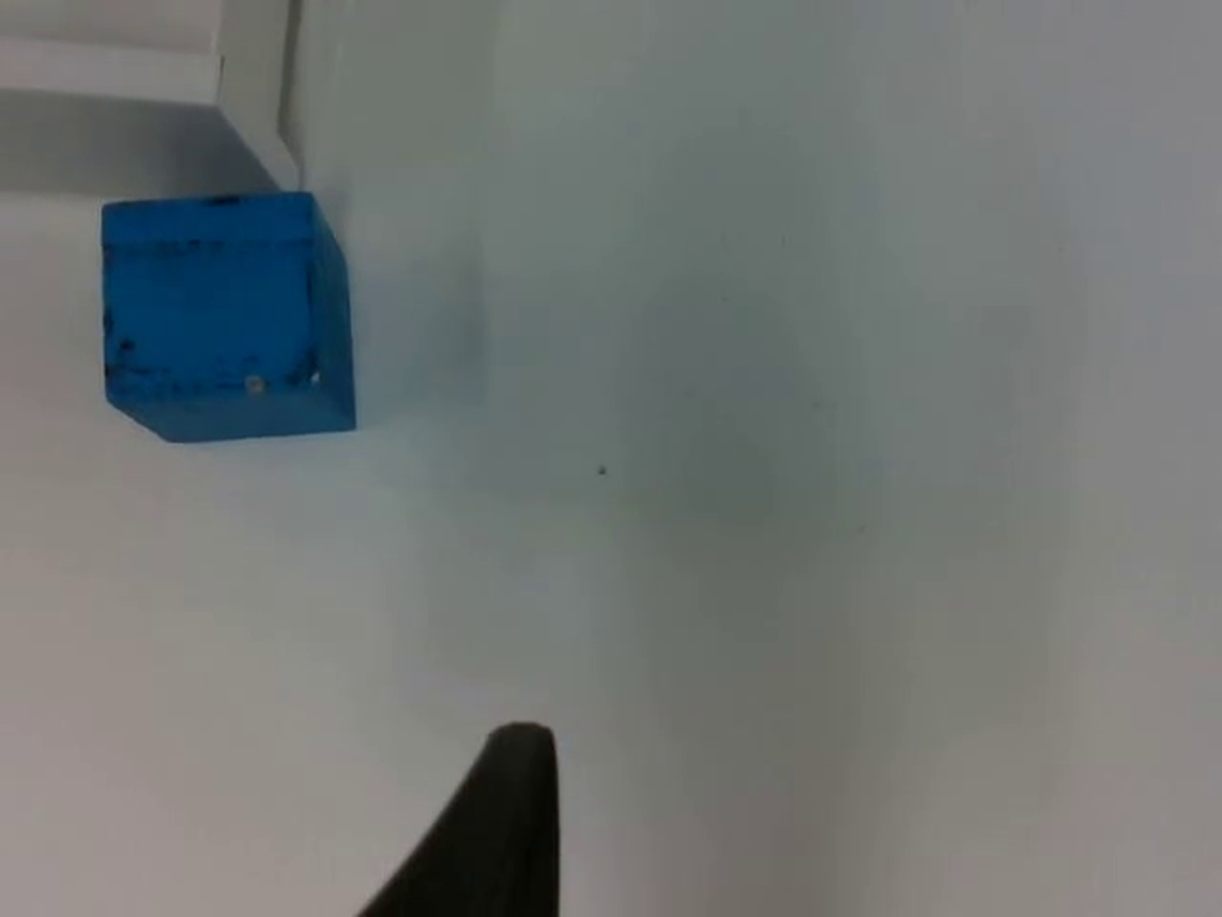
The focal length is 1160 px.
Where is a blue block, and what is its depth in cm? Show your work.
Location: (228, 316)
Endpoints: (220, 198), (232, 438)
Span in pixels = sqrt((232 - 220)^2 + (438 - 198)^2) = 240 px
Actual span ≈ 6.3 cm
Depth = focal length * actual span / span in pixels = 1160 * 6.3 / 240 = 30.4 cm
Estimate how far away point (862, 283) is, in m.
0.339
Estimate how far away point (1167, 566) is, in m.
0.329
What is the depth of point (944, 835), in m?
0.314
